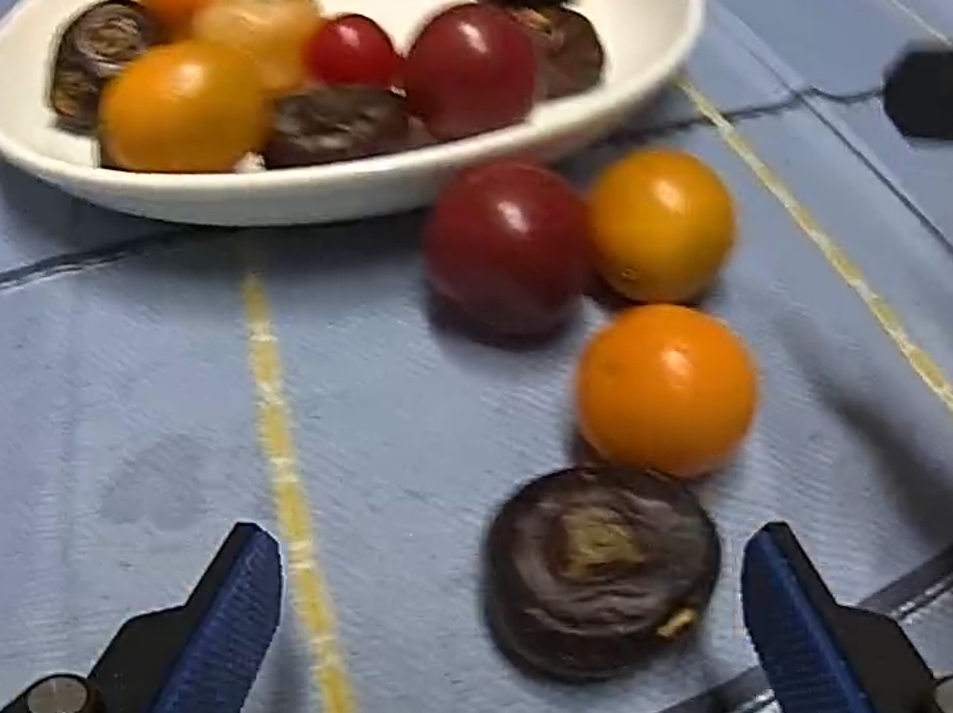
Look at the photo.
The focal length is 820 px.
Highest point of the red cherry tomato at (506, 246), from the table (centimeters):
3.5
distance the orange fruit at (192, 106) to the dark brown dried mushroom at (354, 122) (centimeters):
4.4
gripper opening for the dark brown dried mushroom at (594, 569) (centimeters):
3.9
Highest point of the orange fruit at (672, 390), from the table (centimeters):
3.1
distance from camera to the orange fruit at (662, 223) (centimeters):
18.2
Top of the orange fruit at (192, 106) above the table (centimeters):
5.6
